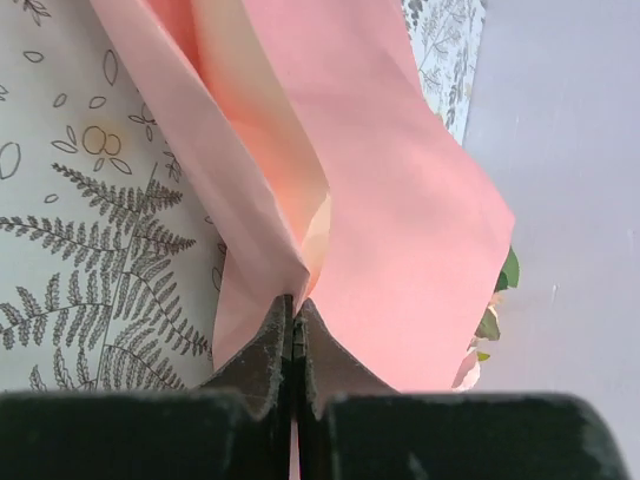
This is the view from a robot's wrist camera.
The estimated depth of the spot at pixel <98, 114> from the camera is 0.144 m.
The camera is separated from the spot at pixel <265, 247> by 0.146 m.
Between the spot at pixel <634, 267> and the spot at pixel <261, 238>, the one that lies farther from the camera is the spot at pixel <634, 267>.
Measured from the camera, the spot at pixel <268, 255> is 0.148 m away.
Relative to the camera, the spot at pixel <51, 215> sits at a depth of 0.133 m.
